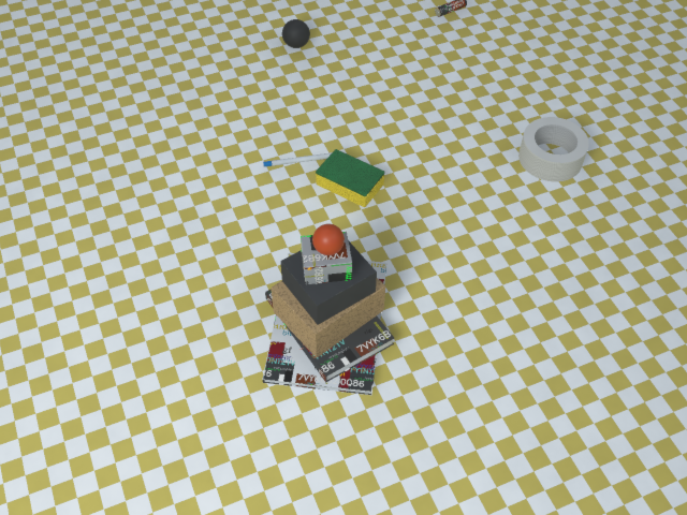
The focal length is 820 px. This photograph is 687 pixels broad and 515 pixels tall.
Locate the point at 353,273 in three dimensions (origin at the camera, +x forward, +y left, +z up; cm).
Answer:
(114.3, -1.4, -2.2)

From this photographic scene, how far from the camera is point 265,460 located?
1.127 m

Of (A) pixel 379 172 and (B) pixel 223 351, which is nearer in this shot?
(B) pixel 223 351

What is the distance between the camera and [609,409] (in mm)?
1178

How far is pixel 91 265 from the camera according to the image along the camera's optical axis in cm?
132.8

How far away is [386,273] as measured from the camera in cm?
132.3

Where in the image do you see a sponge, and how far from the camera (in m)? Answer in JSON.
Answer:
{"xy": [350, 177], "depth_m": 1.404}

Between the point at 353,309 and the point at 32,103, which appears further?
the point at 32,103

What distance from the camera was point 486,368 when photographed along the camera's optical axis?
3.995 ft

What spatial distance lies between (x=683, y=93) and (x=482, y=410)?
82.5cm

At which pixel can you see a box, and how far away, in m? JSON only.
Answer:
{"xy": [325, 264], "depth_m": 1.101}

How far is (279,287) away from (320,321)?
0.088m

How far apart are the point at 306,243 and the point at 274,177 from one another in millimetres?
355

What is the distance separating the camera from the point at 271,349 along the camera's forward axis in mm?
1222

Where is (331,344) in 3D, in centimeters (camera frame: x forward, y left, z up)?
(119.6, 1.8, -12.8)

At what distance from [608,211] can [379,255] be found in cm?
40.9

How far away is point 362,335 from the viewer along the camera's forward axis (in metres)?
1.217

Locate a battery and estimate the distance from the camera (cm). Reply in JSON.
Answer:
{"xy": [450, 8], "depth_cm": 172.7}

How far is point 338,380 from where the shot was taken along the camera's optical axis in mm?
1191

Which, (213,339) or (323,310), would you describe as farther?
(213,339)
